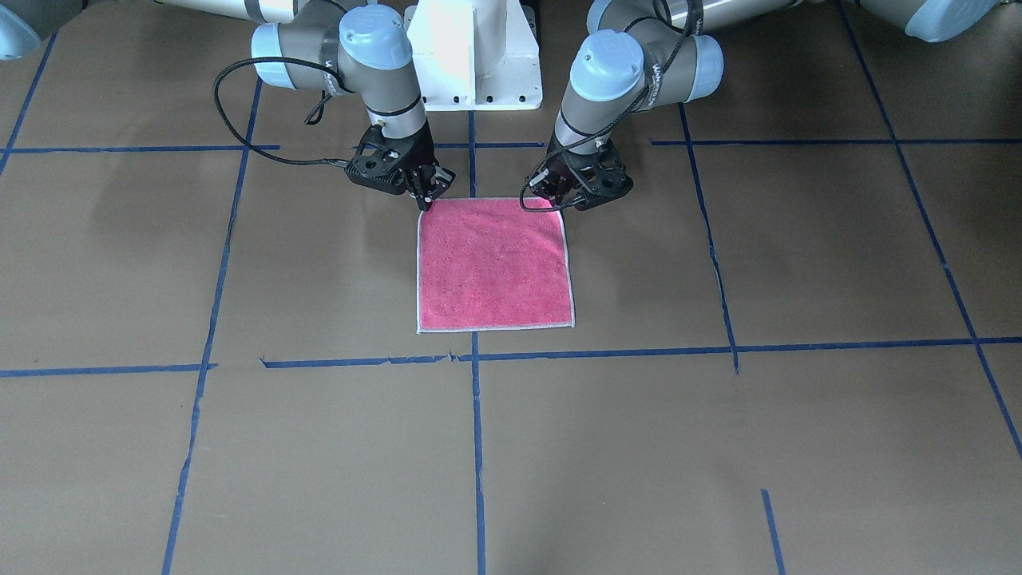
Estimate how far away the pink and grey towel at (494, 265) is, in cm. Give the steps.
Actual size ≈ 24.8 cm
Edges: (417, 265), (570, 265)
Size in the image = 570 - 417 = 153 px
Focal length ≈ 550 px
Distance = focal length × actual size / size in the image = 550 × 24.8 / 153 = 89.2 cm
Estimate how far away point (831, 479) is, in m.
0.782
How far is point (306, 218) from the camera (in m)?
0.920
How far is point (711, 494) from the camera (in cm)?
76.9
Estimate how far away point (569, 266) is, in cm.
90.3
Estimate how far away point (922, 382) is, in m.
0.848
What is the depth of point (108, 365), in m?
0.808
